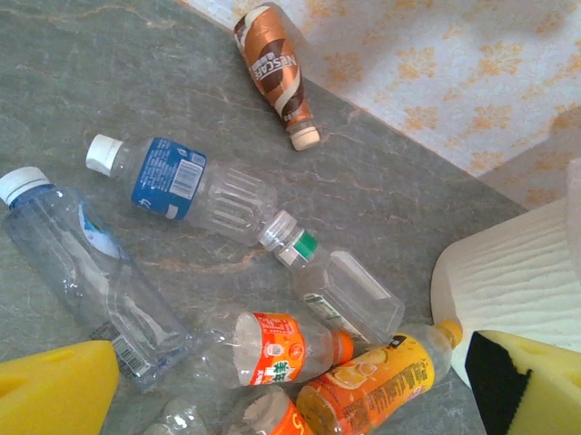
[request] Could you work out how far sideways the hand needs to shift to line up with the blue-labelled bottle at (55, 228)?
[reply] Best guess: 6.5 inches left.
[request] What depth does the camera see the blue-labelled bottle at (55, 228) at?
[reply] 9.7 inches.
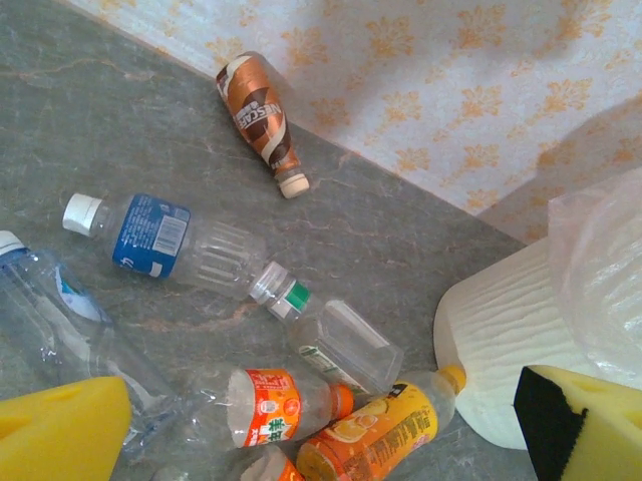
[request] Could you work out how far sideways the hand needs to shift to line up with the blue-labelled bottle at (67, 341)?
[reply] Best guess: 6.6 inches left.
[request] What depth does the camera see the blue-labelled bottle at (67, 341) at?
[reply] 10.2 inches.
